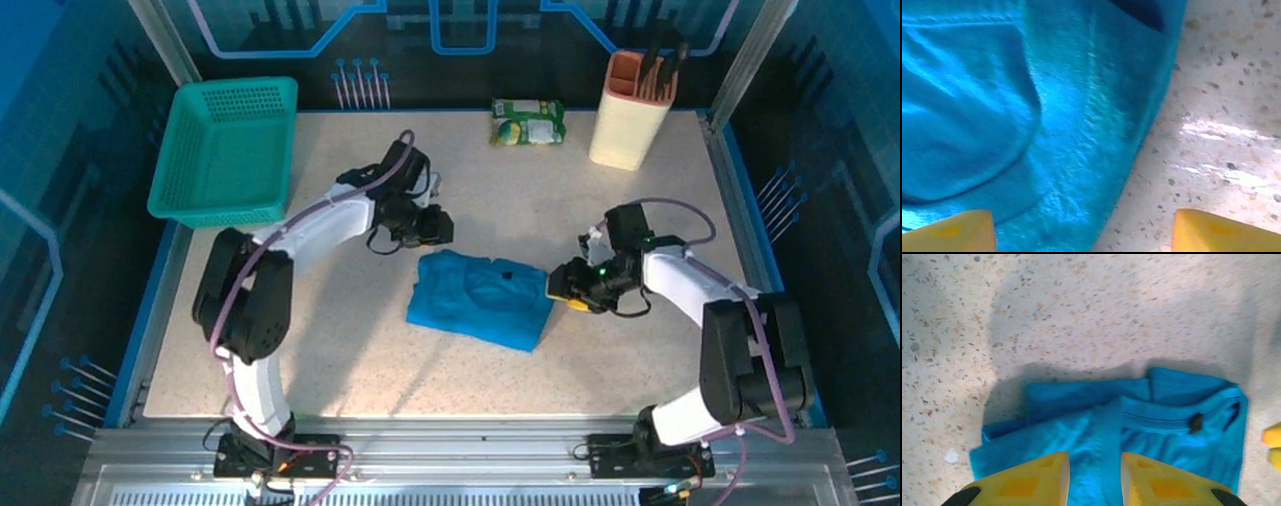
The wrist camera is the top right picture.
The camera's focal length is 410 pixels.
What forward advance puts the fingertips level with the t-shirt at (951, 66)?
5.1cm.
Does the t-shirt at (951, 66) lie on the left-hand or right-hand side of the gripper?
Left.
